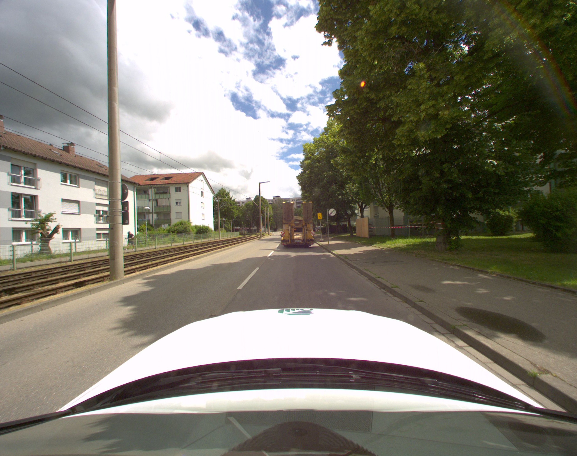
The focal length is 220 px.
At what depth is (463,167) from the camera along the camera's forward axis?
8.03m

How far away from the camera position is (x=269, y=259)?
35.0ft

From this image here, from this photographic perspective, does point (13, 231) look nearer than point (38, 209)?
Yes

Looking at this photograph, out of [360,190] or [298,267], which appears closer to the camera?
[298,267]

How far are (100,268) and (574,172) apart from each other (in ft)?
85.2

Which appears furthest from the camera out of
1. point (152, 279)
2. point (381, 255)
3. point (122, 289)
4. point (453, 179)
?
point (381, 255)

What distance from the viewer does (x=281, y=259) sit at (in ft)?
35.0

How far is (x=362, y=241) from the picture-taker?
57.8 feet

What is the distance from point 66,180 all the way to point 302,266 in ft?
91.8

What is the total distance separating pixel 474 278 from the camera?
5.32m

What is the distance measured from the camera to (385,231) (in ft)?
67.9

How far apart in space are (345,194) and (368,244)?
29.8ft

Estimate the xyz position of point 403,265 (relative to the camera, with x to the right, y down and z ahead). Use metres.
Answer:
(3.81, 1.32, 7.42)

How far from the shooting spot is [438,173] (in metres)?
8.60

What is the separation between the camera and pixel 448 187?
28.6 feet

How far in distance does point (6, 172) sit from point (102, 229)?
30.6 feet

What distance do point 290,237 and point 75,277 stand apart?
11329mm

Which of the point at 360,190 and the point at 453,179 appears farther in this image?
the point at 360,190

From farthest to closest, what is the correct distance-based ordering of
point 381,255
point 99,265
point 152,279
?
point 99,265
point 381,255
point 152,279

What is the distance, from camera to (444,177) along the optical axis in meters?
8.07

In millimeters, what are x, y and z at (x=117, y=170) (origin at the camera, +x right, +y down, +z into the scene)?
(-5722, -1805, 7069)

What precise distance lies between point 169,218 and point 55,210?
1120 inches

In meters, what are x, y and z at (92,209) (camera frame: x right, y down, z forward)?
(-21.77, -1.86, 23.53)
